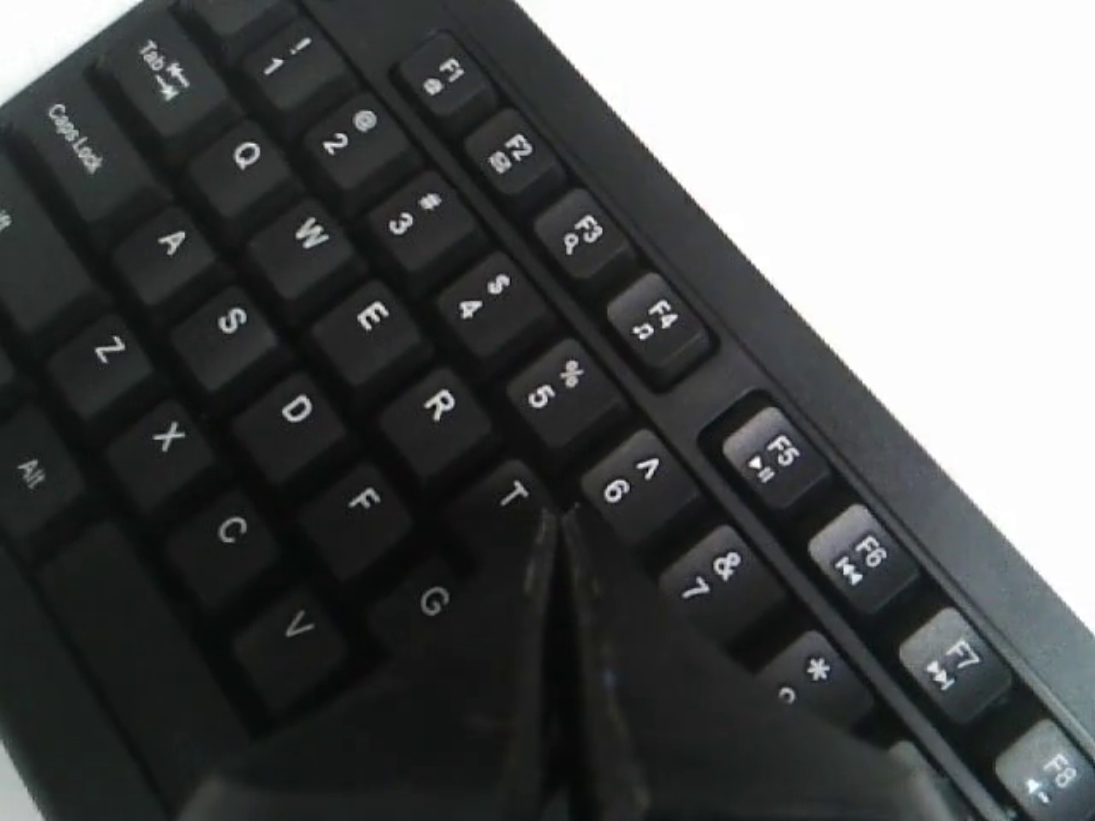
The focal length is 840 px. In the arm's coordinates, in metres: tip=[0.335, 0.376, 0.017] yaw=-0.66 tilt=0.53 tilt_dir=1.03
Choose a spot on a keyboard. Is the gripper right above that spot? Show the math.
Keyboard: pixel (310, 308)
Going straight down, the gripper lands at: (559, 605)
Gap right in the image ≈ -0.043 m
Gap up in the image ≈ 0.047 m
Image right, in the arm's axes = (cos(yaw), sin(yaw)) = (cos(-0.66), sin(-0.66)) = (0.790, -0.613)
Image up, in the arm's axes = (-sin(yaw), cos(yaw)) = (0.613, 0.790)
Move = gap right · image right + gap up · image up = -0.043 · (0.790, -0.613) + 0.047 · (0.613, 0.790) = (-0.005, 0.063) m
Target = tip + move = (0.335, 0.376) + (-0.005, 0.063) = (0.330, 0.439) m
Length of the move = √((-0.005)² + 0.063²) = 0.063 m
Lined up (within 0.02 m)? 0.063 ≥ 0.02, so no
